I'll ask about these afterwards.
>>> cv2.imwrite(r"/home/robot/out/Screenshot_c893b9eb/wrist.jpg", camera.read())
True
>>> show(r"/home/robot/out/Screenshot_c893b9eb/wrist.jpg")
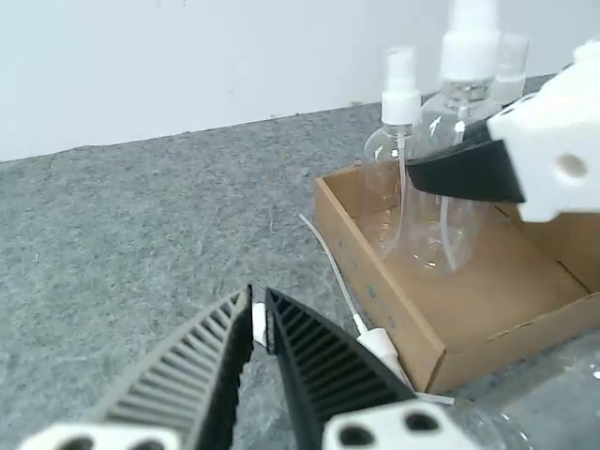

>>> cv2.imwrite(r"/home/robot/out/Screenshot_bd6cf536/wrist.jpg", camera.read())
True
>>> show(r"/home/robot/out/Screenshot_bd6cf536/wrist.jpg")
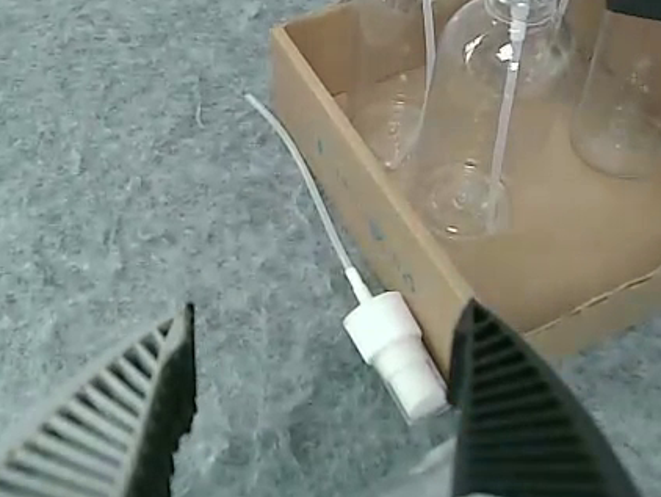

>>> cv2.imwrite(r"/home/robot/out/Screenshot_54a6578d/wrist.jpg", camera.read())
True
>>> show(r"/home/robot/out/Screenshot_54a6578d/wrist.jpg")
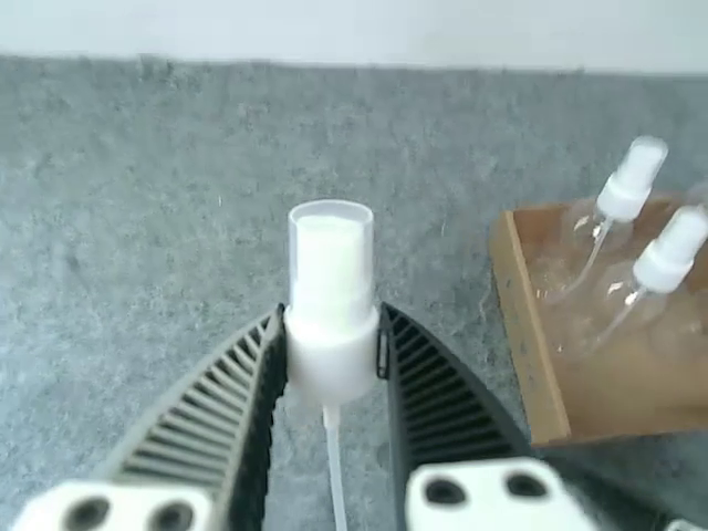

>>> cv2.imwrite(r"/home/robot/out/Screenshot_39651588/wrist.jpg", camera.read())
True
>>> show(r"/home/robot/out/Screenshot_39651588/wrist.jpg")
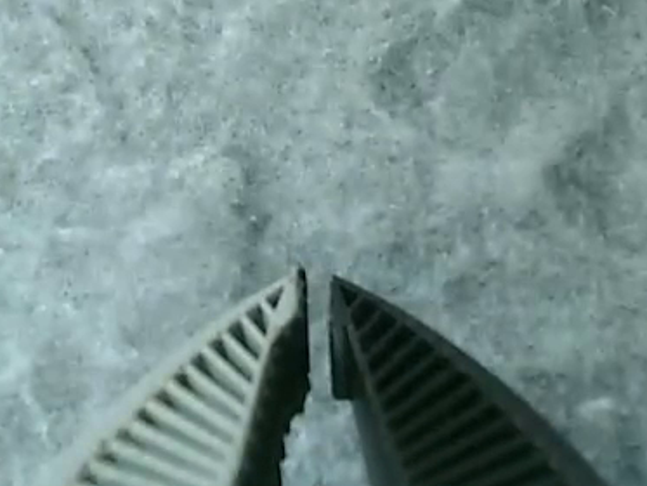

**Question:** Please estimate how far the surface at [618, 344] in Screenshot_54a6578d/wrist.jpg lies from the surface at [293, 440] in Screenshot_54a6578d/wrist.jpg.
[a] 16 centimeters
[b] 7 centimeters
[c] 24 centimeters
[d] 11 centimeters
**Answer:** [c] 24 centimeters

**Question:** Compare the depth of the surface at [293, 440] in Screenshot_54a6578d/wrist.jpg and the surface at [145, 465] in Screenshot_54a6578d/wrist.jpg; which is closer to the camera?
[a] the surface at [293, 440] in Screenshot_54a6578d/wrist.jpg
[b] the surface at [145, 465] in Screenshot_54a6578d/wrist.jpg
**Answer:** [b] the surface at [145, 465] in Screenshot_54a6578d/wrist.jpg

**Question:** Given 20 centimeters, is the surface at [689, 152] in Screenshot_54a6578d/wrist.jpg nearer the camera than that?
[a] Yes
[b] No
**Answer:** [b] No

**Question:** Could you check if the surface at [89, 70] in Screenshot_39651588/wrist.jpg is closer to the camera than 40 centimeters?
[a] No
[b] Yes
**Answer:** [b] Yes

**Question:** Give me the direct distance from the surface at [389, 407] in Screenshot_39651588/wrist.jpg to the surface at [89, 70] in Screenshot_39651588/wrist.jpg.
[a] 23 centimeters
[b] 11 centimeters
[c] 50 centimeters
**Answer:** [b] 11 centimeters

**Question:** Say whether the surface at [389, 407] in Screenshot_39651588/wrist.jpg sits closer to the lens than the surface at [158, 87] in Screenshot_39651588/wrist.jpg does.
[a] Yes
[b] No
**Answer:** [a] Yes

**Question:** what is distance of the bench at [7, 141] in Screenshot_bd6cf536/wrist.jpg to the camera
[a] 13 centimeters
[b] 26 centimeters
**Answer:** [b] 26 centimeters

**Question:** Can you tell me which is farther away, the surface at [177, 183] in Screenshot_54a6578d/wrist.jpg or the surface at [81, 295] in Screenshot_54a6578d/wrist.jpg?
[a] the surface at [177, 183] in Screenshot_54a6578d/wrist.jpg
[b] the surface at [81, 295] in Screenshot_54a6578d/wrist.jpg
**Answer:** [a] the surface at [177, 183] in Screenshot_54a6578d/wrist.jpg

